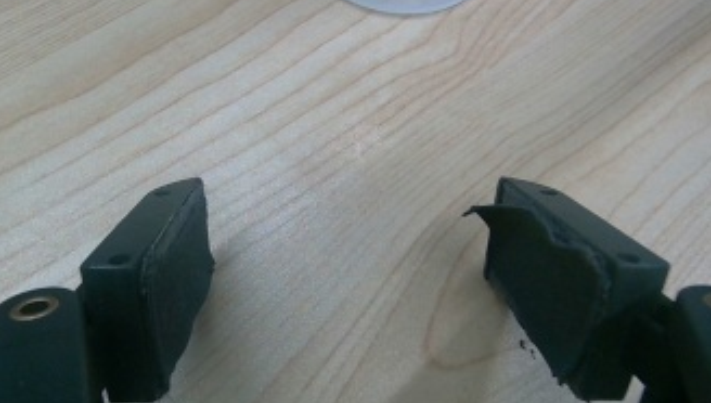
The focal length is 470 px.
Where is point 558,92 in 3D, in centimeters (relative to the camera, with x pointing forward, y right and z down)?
(13.9, 5.7, -3.1)

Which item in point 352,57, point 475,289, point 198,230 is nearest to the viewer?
point 198,230

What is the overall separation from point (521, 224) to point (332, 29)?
8.8cm

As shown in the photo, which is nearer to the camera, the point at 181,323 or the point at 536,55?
the point at 181,323

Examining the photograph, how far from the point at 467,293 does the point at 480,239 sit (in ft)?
0.047

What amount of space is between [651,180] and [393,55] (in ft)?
0.250

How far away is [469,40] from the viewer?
0.146m

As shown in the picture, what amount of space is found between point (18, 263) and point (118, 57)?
65 millimetres

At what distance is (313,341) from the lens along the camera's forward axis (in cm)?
10.1

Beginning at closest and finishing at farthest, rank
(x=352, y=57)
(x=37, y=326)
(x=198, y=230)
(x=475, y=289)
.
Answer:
(x=37, y=326)
(x=198, y=230)
(x=475, y=289)
(x=352, y=57)

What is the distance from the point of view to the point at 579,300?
7.2cm

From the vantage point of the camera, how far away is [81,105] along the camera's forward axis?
0.409ft

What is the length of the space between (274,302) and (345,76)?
68 millimetres

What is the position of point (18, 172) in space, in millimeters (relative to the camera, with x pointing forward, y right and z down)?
(114, -87, -8)

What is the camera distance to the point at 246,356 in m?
0.099

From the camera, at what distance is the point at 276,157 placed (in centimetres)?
12.2

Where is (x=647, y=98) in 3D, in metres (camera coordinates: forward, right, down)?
(0.140, 0.081, -0.029)

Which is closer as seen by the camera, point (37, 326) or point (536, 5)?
point (37, 326)

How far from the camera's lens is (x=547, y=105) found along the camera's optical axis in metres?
0.136

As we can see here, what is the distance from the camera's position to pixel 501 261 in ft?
0.306

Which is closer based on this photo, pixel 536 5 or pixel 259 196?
pixel 259 196

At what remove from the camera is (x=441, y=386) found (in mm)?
99

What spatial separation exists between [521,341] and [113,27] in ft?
0.465
